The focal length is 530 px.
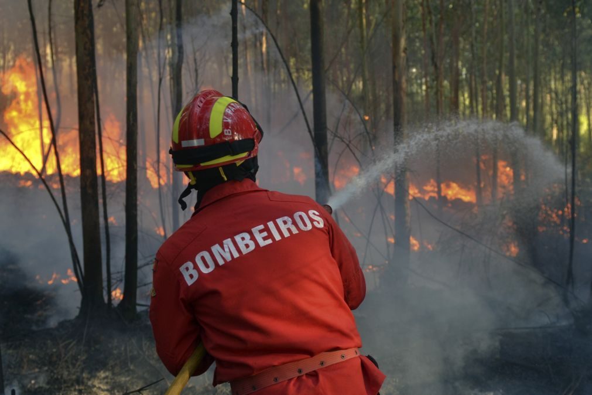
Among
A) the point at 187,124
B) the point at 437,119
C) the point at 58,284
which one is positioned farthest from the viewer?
the point at 437,119

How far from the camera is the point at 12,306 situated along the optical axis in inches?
279

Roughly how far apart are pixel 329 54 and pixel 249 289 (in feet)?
57.9

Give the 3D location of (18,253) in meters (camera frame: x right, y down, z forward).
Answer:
(-5.51, 1.11, 10.44)

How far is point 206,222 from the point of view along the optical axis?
1.87 meters

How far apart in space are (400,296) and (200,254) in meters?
5.91

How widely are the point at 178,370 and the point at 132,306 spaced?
4411 millimetres

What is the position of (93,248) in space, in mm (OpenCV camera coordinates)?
(-2234, 558, 5801)

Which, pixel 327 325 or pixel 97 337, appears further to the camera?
pixel 97 337

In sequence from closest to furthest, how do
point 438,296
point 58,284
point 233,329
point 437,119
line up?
point 233,329 < point 438,296 < point 58,284 < point 437,119

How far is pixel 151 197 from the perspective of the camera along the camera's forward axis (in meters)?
16.5

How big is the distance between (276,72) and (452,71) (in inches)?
398

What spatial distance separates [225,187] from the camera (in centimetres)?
200

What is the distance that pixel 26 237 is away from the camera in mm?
12422

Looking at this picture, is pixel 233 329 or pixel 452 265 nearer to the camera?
pixel 233 329

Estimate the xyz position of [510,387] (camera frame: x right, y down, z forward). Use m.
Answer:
(1.88, 1.66, 4.61)

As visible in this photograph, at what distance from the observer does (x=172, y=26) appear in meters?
9.27

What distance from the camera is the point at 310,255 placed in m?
1.88

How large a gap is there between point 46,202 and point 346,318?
14237mm

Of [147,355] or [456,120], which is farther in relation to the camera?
[456,120]

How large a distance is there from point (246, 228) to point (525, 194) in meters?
10.4

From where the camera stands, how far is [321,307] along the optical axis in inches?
72.6

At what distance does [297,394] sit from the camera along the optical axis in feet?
5.68
